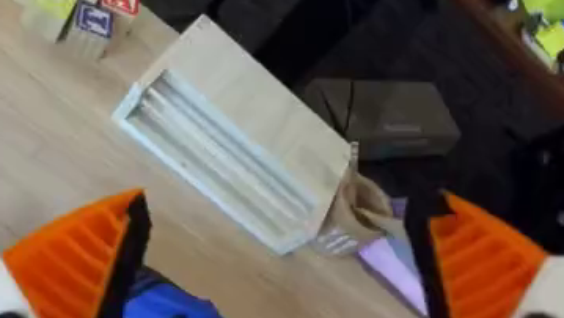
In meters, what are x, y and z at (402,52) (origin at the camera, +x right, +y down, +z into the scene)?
(0.529, -0.465, 2.555)

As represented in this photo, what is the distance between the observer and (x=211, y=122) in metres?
0.468

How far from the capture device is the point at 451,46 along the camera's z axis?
2842 mm

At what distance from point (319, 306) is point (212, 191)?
13.7cm

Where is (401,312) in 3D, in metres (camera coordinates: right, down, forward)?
(0.114, 0.147, 0.553)

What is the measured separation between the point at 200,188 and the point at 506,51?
3.616ft

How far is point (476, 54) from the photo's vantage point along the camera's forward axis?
2.958 m

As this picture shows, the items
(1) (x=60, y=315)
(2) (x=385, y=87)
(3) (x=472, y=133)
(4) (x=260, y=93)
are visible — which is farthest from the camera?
(3) (x=472, y=133)

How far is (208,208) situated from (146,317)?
0.135 metres

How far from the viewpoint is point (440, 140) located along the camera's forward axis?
7.253 feet

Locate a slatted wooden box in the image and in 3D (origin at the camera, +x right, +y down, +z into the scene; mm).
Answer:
(231, 136), at (-41, -19, 471)

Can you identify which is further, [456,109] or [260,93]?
[456,109]

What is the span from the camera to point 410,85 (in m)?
2.219

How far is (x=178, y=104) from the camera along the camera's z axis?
1.509ft

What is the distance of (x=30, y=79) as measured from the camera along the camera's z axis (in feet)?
1.449

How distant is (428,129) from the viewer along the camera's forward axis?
213.7cm

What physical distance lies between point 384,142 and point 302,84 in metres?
0.389

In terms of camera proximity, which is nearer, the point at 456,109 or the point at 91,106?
the point at 91,106
